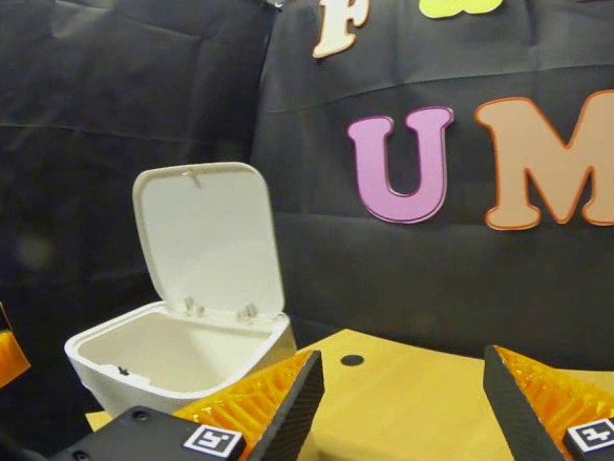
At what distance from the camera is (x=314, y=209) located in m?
1.023

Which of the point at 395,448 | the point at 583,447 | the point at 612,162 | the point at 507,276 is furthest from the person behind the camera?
the point at 507,276

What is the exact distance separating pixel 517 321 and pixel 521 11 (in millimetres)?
834

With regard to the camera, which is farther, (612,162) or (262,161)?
(262,161)

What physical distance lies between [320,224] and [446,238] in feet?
1.276

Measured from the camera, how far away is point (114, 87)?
99.9 cm

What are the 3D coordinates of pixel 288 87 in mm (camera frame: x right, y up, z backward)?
(-89, 568, -1136)

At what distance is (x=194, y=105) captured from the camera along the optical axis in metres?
1.095

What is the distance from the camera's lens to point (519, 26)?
563 mm

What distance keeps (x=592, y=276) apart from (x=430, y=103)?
0.579m

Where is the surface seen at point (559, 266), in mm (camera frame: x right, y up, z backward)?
(487, -81, -542)

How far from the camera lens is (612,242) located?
1.515ft

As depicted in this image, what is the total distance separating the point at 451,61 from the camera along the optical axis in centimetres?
69.6

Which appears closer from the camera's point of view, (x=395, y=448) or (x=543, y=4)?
(x=395, y=448)

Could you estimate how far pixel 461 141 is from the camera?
69.3 centimetres

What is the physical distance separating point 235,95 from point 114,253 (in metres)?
0.778

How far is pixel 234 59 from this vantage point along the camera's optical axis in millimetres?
1176

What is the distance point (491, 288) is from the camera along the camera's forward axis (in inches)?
25.59

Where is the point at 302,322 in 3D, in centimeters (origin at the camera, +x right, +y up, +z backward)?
(-2.2, -33.1, -107.6)

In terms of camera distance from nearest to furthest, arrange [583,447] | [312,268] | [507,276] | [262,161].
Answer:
[583,447] < [507,276] < [312,268] < [262,161]

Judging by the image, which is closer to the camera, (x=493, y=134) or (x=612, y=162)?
(x=612, y=162)

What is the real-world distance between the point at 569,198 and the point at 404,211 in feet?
1.266

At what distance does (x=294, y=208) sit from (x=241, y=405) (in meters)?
0.990
